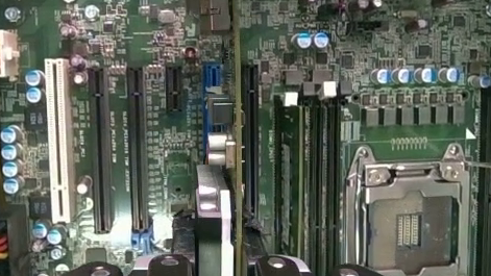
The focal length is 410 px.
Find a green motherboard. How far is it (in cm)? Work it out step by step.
Location: (142, 119)
Edge pixels: (0, 99), (478, 138)
Span in the image = sqrt((478 - 0)^2 + (138 - 99)^2) = 480 px
Actual span: about 27.5 cm
Depth = focal length * actual span / span in the image = 410 * 27.5 / 480 = 23.5 cm
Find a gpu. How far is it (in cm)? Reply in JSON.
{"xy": [214, 264], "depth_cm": 12.8}
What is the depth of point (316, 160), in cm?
23.2
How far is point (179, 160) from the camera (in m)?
0.23
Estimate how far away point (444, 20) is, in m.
0.23
